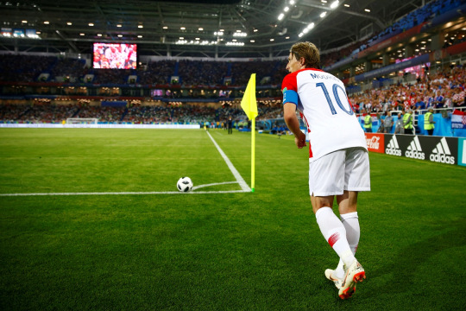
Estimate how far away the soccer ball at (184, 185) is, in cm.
619.1
